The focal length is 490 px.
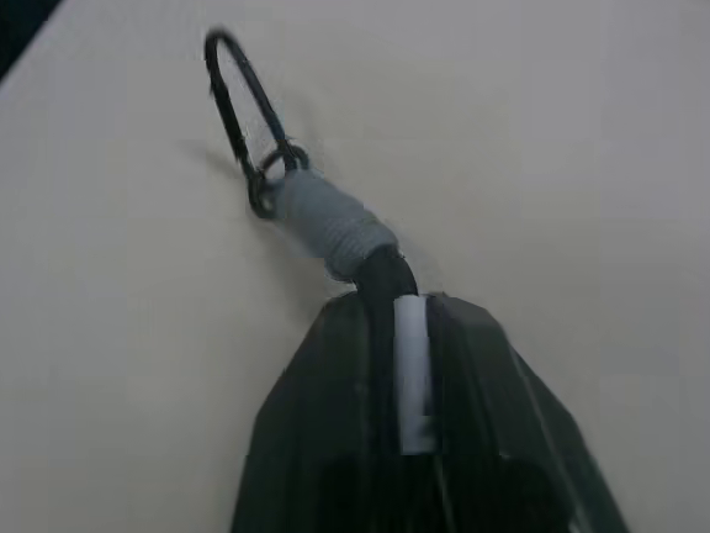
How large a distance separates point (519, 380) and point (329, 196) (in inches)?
2.25

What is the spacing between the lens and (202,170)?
0.131m

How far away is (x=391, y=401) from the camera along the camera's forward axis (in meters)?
0.073

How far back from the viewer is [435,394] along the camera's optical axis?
2.85 inches

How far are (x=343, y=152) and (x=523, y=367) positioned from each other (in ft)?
0.254

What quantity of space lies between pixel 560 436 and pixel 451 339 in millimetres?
20

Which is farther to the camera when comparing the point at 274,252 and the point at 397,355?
the point at 274,252

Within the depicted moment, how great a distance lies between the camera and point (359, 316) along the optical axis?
74 mm

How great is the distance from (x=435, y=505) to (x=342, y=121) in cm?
9.8

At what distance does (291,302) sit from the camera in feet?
0.355

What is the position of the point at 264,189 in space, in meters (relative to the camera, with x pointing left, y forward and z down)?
(0.022, 0.121, -0.019)

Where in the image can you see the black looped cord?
[247,119]

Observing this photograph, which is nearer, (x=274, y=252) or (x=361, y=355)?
(x=361, y=355)

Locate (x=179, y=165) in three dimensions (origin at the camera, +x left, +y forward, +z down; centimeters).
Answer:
(4.8, 13.3, -2.7)

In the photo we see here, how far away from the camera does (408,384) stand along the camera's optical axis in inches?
2.94

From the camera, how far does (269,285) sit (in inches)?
4.39

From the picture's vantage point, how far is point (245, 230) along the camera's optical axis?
12.0 cm
